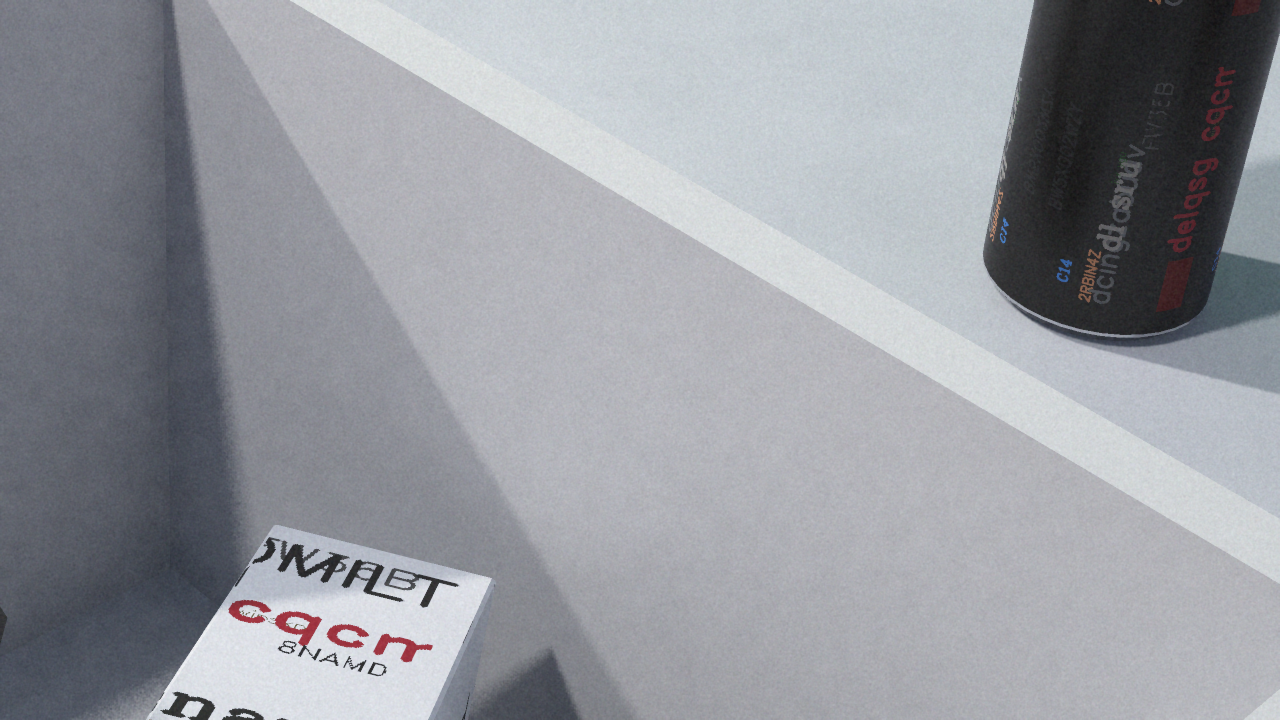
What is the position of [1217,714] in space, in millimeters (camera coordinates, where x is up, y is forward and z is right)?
(-54, 397, 88)

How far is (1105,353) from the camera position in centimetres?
72.8

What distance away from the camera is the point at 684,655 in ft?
1.592

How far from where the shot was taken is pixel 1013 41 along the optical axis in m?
0.875

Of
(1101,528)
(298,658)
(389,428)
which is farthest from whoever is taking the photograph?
(389,428)

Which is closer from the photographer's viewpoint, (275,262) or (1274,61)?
(275,262)

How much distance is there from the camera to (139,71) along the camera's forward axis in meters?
0.529

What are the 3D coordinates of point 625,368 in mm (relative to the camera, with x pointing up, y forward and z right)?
(-2, 466, -3)

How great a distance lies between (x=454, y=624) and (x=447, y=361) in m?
0.055

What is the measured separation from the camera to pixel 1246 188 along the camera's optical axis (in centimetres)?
81.0

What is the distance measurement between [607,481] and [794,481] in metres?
0.049

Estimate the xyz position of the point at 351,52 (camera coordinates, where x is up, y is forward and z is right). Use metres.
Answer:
(0.058, 0.487, -0.054)

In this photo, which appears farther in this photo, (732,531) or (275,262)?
(275,262)

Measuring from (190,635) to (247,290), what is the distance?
95 mm

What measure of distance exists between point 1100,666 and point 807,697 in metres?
0.070

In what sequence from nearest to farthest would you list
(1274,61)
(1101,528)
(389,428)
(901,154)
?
(1101,528) < (389,428) < (901,154) < (1274,61)

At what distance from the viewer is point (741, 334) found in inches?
17.35

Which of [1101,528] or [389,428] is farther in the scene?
[389,428]

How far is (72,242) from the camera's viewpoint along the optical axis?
53.8 cm

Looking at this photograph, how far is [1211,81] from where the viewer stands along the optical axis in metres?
0.682

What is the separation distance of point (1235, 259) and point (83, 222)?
14.84 inches

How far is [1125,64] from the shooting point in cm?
68.0

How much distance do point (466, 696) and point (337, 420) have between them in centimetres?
7.3
